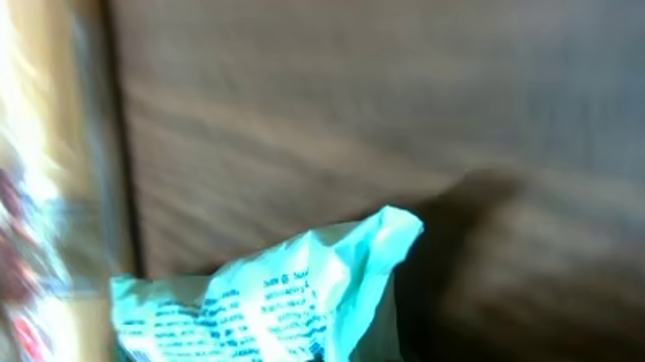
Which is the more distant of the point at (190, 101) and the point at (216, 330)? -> The point at (190, 101).
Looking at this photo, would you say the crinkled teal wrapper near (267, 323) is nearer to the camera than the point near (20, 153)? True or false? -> True.
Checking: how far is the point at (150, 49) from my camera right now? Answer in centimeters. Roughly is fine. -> 16 centimeters.
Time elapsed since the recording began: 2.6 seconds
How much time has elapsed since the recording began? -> 2.6 seconds
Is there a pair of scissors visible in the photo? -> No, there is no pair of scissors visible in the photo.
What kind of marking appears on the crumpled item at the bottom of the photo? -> It bears several lines of small, dark printed text.
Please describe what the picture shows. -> The picture shows a crumpled, pale teal wrapper on a blurred brown surface, with a shiny yellowish and reddish area at the left edge.
